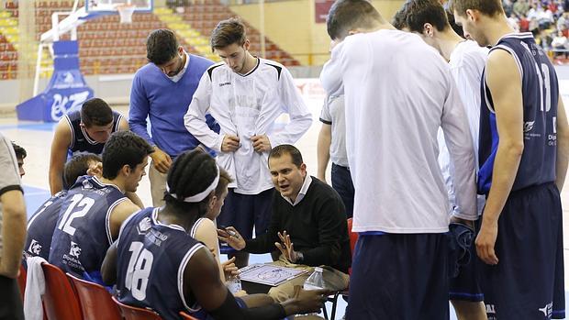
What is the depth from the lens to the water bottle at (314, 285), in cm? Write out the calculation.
Edge pixels: (319, 267), (312, 314)
Physical size across the view: about 23.0 cm
Size in the image = sqrt((319 - 312)^2 + (314 - 267)^2) = 48 px
Focal length: about 1680 px
Depth = focal length * physical size / size in the image = 1680 * 23.0 / 48 = 805.0 cm
